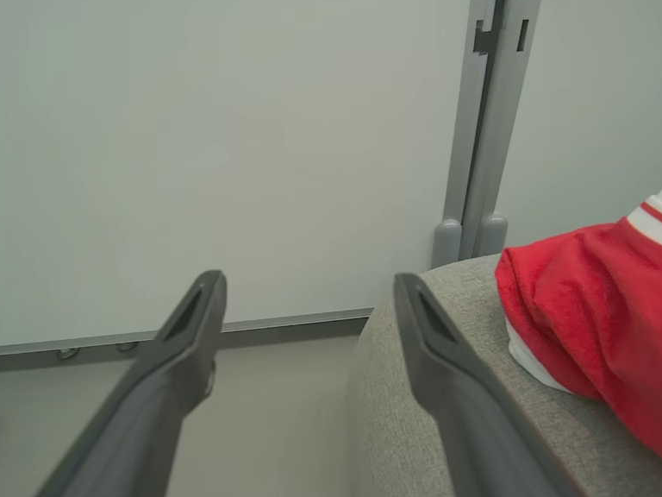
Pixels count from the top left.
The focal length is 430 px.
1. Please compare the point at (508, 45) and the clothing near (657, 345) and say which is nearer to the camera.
clothing near (657, 345)
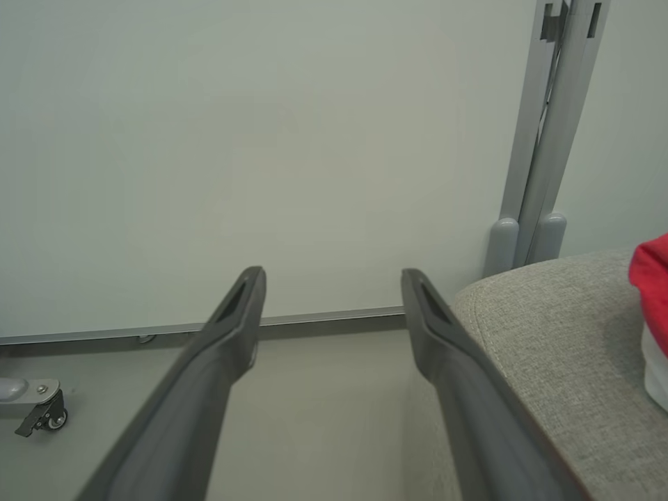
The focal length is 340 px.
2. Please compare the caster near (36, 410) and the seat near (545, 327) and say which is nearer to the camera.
seat
